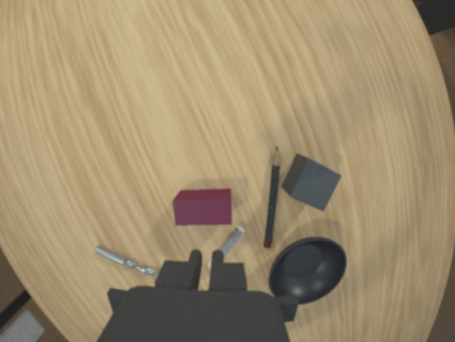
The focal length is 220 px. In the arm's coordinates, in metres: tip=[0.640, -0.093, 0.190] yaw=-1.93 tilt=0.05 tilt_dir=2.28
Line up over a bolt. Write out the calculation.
Bolt: pixel (231, 242)
Going straight down, the gripper lands at: (215, 209)
Offset right in the image ≈ 0.019 m
Offset up in the image ≈ -0.056 m
Image right, in the arm's axes = (cos(yaw), sin(yaw)) = (cos(-1.93), sin(-1.93)) = (-0.352, -0.936)
Image up, in the arm's axes = (-sin(yaw), cos(yaw)) = (0.936, -0.352)
Move = offset right × image right + offset up × image up = 0.019 × (-0.352, -0.936) + (-0.056) × (0.936, -0.352) = (-0.059, 0.002) m
New position = tip + move = (0.640, -0.093) + (-0.059, 0.002) = (0.581, -0.091) m
Length of the move = √((-0.059)² + 0.002²) = 0.059 m
Lined up already (within 0.02 m)? 0.059 ≥ 0.02, so no
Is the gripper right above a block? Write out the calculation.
Block: pixel (203, 207)
Going straight down, the gripper lands at: (215, 209)
Offset right in the image ≈ -0.012 m
Offset up in the image ≈ 0.002 m
Image right, in the arm's axes = (cos(yaw), sin(yaw)) = (cos(-1.93), sin(-1.93)) = (-0.352, -0.936)
Image up, in the arm's axes = (-sin(yaw), cos(yaw)) = (0.936, -0.352)
Move = offset right × image right + offset up × image up = -0.012 × (-0.352, -0.936) + 0.002 × (0.936, -0.352) = (0.006, 0.011) m
New position = tip + move = (0.640, -0.093) + (0.006, 0.011) = (0.646, -0.082) m
Length of the move = √(0.006² + 0.011²) = 0.013 m
Lined up (within 0.02 m)? 0.013 < 0.02, so yes
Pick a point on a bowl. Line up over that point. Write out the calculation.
Bowl: pixel (308, 269)
Going straight down, the gripper lands at: (215, 209)
Offset right in the image ≈ 0.136 m
Offset up in the image ≈ -0.111 m
Image right, in the arm's axes = (cos(yaw), sin(yaw)) = (cos(-1.93), sin(-1.93)) = (-0.352, -0.936)
Image up, in the arm's axes = (-sin(yaw), cos(yaw)) = (0.936, -0.352)
Move = offset right × image right + offset up × image up = 0.136 × (-0.352, -0.936) + (-0.111) × (0.936, -0.352) = (-0.152, -0.088) m
New position = tip + move = (0.640, -0.093) + (-0.152, -0.088) = (0.488, -0.181) m
Length of the move = √((-0.152)² + (-0.088)²) = 0.176 m
Lined up already (within 0.02 m)? 0.176 ≥ 0.02, so no
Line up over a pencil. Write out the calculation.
Pencil: pixel (272, 200)
Going straight down, the gripper lands at: (215, 209)
Offset right in the image ≈ 0.068 m
Offset up in the image ≈ 0.000 m
Image right, in the arm's axes = (cos(yaw), sin(yaw)) = (cos(-1.93), sin(-1.93)) = (-0.352, -0.936)
Image up, in the arm's axes = (-sin(yaw), cos(yaw)) = (0.936, -0.352)
Move = offset right × image right + offset up × image up = 0.068 × (-0.352, -0.936) + 0.000 × (0.936, -0.352) = (-0.024, -0.064) m
New position = tip + move = (0.640, -0.093) + (-0.024, -0.064) = (0.616, -0.157) m
Length of the move = √((-0.024)² + (-0.064)²) = 0.068 m
Lined up already (within 0.02 m)? 0.068 ≥ 0.02, so no
